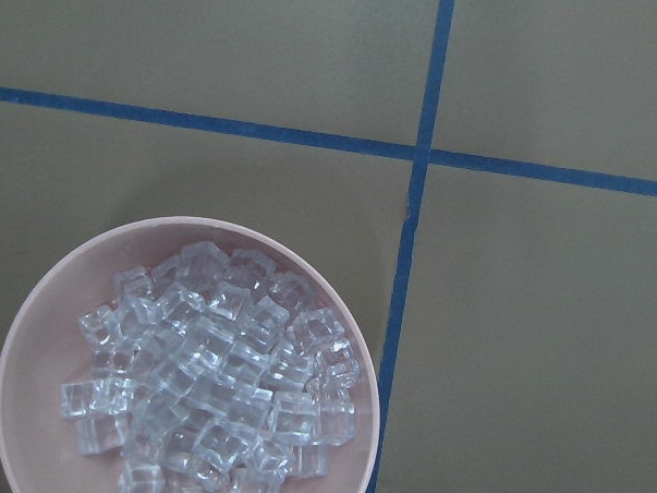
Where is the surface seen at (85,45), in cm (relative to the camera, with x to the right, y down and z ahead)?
(-17.3, -14.3, 35.9)

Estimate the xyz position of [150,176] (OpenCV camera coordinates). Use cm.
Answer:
(-12.6, -5.0, 35.9)

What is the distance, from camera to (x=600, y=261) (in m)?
0.339

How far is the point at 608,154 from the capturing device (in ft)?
1.104

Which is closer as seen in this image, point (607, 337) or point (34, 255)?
point (607, 337)

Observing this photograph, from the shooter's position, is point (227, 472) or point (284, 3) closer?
point (227, 472)

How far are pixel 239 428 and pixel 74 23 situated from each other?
11.85 inches

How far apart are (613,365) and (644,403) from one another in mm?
33

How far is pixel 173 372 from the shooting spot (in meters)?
0.300

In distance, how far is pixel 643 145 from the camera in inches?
13.18

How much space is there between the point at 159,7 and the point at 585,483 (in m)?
0.445

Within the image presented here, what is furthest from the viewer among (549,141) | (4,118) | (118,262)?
(4,118)

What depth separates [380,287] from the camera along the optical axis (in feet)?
1.148

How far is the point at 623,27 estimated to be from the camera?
0.333m

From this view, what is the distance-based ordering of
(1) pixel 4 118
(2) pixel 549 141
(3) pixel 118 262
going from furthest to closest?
(1) pixel 4 118
(2) pixel 549 141
(3) pixel 118 262

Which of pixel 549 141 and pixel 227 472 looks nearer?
pixel 227 472

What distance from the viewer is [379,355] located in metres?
0.352

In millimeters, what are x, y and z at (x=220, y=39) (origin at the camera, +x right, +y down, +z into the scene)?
(-75, -145, 352)

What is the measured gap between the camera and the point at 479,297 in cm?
34.6

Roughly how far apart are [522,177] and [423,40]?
11.5 cm

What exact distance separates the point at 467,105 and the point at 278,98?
0.428 feet

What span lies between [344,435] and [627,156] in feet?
0.854

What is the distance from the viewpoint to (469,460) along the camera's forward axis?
0.350 metres
